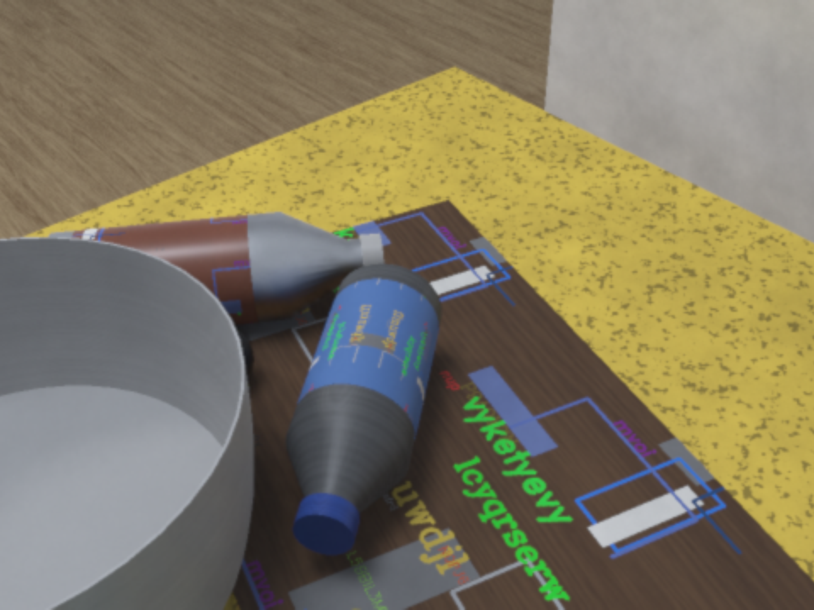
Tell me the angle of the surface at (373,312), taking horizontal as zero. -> approximately 1°
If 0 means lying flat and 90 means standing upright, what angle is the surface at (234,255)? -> approximately 38°
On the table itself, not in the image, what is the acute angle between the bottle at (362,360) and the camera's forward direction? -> approximately 10°
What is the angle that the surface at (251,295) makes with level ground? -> approximately 82°
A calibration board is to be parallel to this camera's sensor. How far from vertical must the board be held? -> approximately 39°
